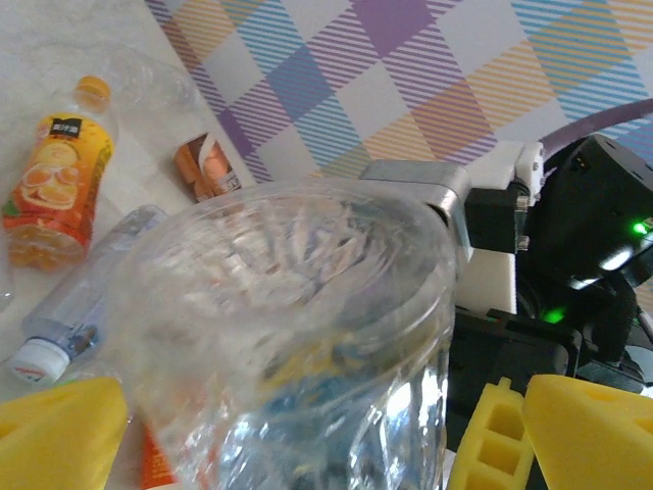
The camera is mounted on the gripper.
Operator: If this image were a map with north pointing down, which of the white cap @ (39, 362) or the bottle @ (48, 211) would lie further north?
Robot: the white cap
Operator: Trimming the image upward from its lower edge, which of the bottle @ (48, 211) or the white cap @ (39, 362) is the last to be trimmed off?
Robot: the bottle
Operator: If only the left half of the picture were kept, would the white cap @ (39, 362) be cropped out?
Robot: no
